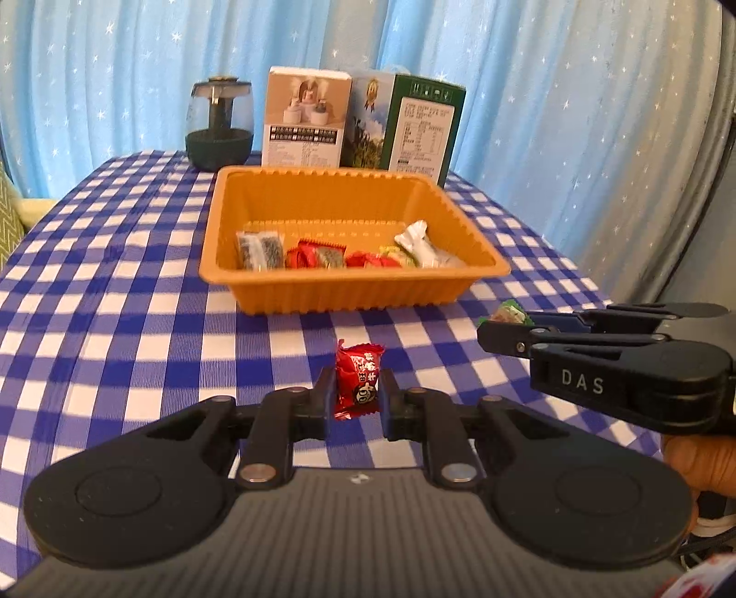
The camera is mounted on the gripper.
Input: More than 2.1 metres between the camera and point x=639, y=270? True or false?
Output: False.
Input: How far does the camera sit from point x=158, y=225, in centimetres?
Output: It's about 37.4 centimetres away.
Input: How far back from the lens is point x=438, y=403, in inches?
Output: Around 3.6 inches.
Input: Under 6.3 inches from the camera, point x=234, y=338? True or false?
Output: False.
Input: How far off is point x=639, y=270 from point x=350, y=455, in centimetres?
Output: Around 127.7 centimetres.
